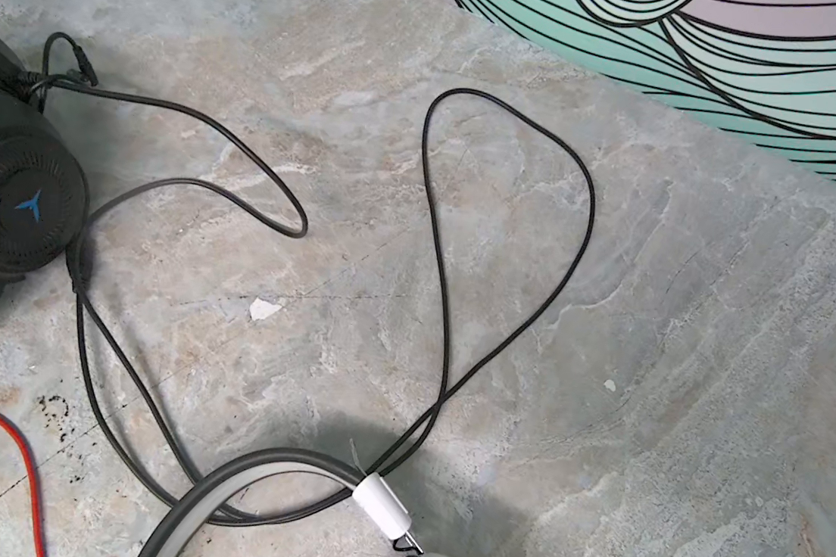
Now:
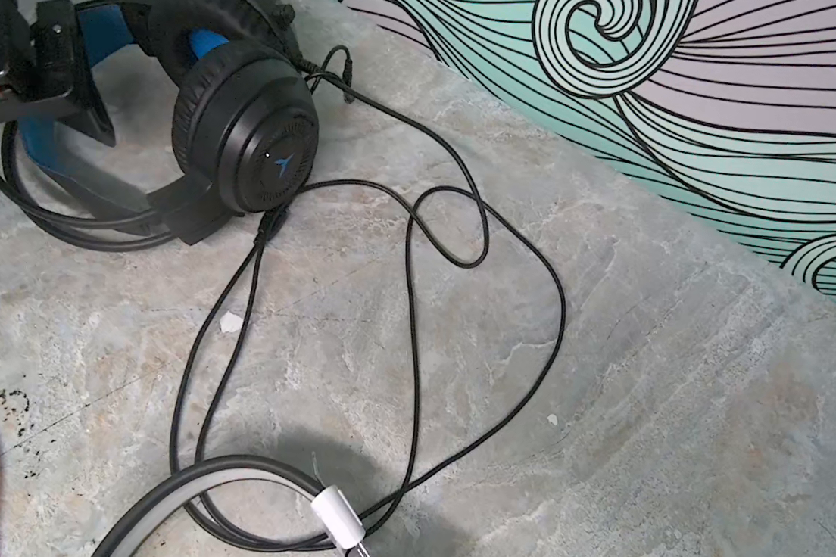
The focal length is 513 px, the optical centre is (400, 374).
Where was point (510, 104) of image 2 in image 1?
[542, 44]
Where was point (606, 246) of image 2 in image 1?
[659, 190]
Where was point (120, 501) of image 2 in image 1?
[163, 500]
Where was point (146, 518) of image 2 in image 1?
[186, 520]
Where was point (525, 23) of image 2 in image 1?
out of view
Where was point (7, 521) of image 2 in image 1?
[57, 527]
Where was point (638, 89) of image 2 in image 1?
[688, 8]
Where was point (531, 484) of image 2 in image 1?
[591, 457]
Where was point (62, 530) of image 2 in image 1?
[110, 532]
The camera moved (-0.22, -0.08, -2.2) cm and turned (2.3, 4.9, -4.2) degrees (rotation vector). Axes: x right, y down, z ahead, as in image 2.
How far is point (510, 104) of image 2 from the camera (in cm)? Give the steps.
Match in image 1: (542, 44)
Lens distortion: small, but non-square pixels can throw off triangulation
Depth ≈ 50.4 cm
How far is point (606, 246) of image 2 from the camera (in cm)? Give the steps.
Match in image 1: (659, 190)
Lens distortion: small, but non-square pixels can throw off triangulation
Depth ≈ 46.0 cm
